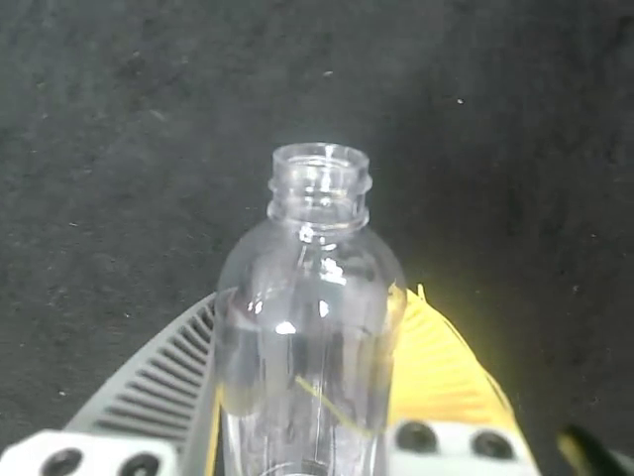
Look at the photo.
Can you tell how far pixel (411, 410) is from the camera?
Relative to the camera, pixel (411, 410) sits at a depth of 8.6cm.
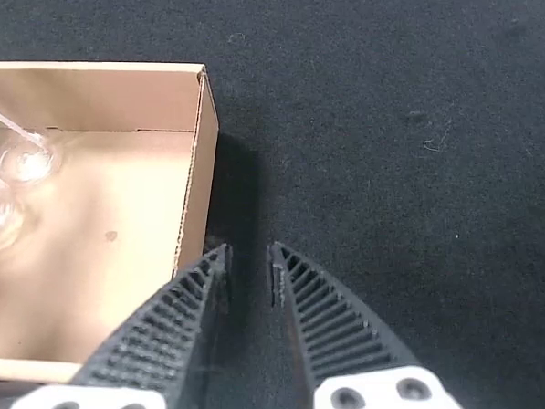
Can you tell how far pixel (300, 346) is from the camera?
Relative to the camera, pixel (300, 346) sits at a depth of 9.2cm.
